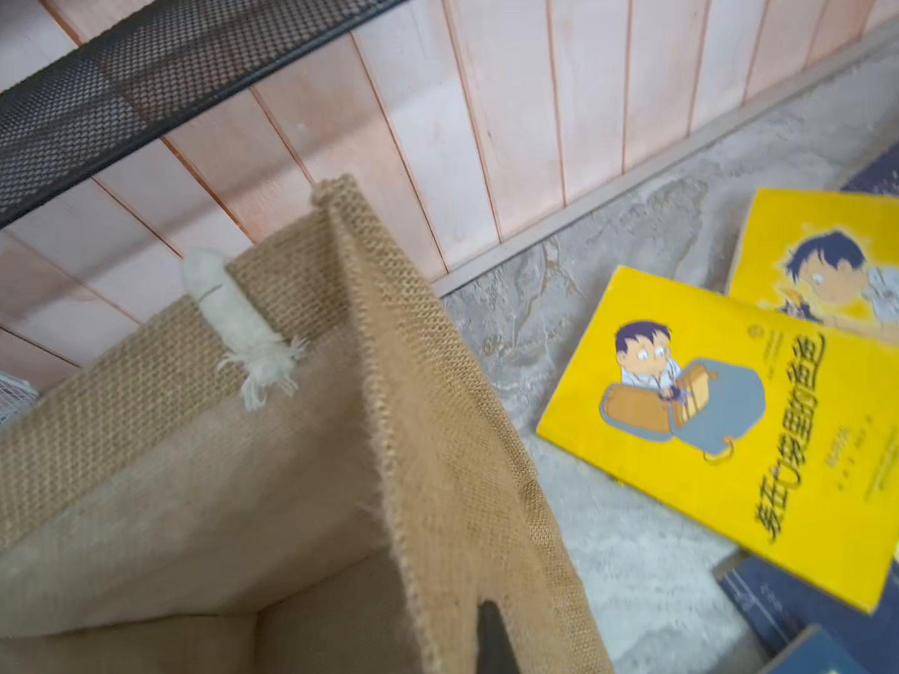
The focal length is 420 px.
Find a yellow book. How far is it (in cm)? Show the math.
Pixel: (774, 423)
Endpoints: (704, 523), (788, 317)
Apparent span = √((788 − 704)² + (523 − 317)²) = 222 px
Real span ≈ 14.0 cm
Distance from the camera = focal length × real span ÷ apparent span = 420 × 14.0 ÷ 222 = 26.5 cm
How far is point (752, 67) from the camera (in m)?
0.396
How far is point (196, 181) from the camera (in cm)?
28.3
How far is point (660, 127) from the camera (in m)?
0.404
